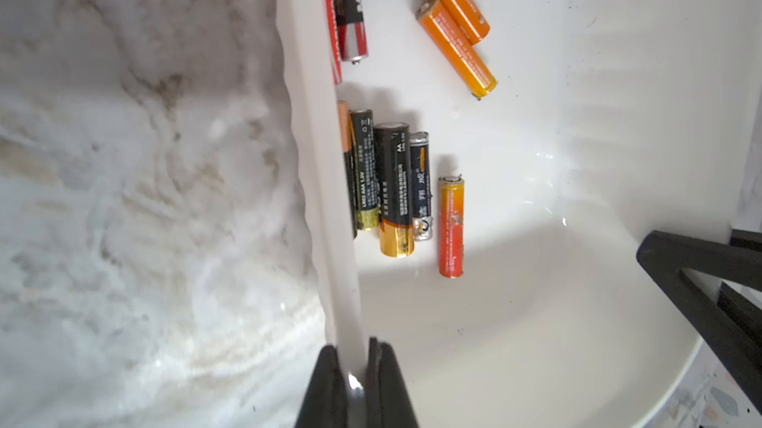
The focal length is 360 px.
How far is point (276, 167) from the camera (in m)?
0.153
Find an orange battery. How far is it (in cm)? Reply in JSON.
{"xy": [435, 20], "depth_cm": 14.6}
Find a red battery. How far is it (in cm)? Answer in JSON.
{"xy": [450, 184], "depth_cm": 16.6}
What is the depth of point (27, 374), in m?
0.127
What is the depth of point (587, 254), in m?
0.189
